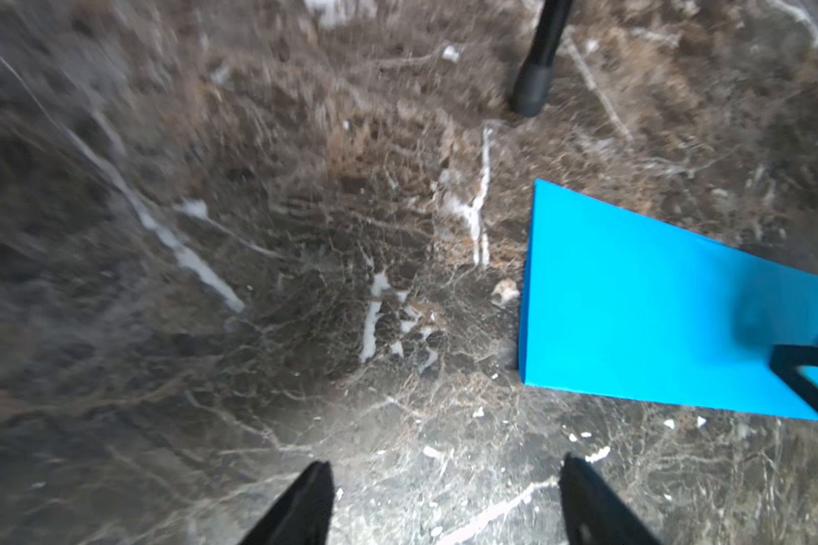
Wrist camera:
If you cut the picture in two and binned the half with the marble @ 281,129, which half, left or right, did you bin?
left
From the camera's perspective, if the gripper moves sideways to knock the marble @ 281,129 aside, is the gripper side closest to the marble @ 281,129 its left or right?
left
